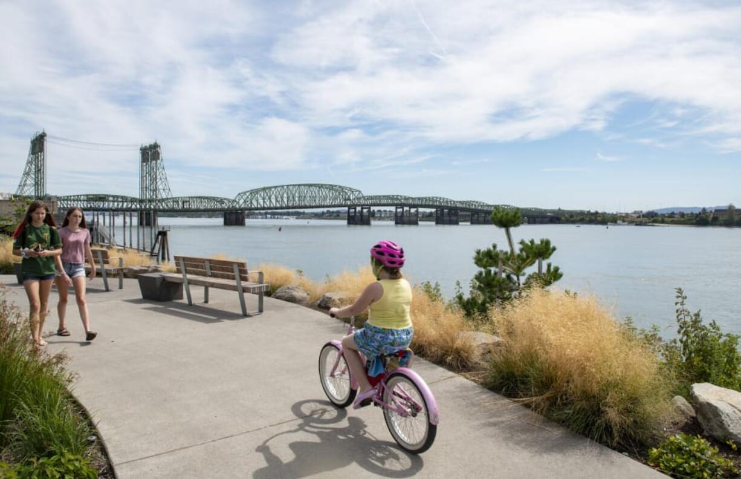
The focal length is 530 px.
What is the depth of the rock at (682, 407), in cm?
458.6
